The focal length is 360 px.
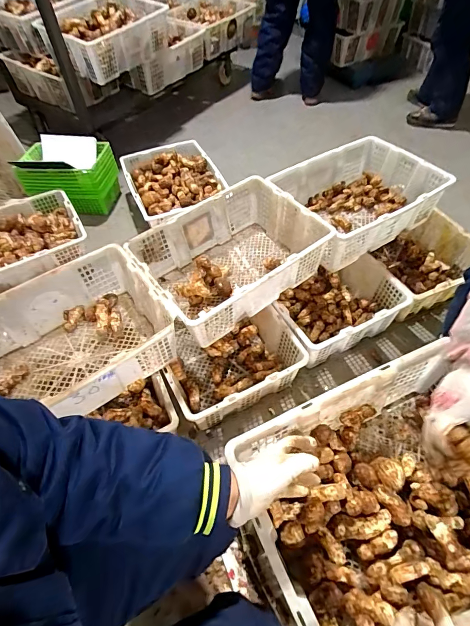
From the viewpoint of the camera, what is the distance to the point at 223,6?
2.03 meters

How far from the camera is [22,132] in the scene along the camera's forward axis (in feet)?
6.60

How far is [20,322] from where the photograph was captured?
928 mm

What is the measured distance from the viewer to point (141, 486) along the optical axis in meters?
0.37

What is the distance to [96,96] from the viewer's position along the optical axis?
1.62m

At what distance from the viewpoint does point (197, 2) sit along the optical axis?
1.88 metres

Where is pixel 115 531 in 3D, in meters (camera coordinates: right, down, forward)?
(-0.126, 0.231, 0.375)

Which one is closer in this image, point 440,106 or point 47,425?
point 47,425

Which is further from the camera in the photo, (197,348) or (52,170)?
(52,170)

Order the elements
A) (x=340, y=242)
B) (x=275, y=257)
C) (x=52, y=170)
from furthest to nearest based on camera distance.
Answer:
(x=52, y=170), (x=275, y=257), (x=340, y=242)

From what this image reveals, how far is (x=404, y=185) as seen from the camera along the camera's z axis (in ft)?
4.23

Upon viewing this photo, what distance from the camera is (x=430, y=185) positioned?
1160 millimetres

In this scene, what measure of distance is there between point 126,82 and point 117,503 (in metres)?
1.94

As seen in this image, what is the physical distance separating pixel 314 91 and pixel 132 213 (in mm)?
1543

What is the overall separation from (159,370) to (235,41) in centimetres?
216.9

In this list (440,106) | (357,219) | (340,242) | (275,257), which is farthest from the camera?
(440,106)

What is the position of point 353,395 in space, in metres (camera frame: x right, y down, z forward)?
(0.214, 0.148, 0.641)

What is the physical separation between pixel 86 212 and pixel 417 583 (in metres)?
1.63

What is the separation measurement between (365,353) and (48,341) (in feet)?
3.08

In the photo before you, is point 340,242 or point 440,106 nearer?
point 340,242

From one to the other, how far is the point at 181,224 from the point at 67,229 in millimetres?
527

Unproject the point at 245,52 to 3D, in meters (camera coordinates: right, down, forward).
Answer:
(0.068, -1.672, 2.275)

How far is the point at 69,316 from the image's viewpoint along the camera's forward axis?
97.4cm
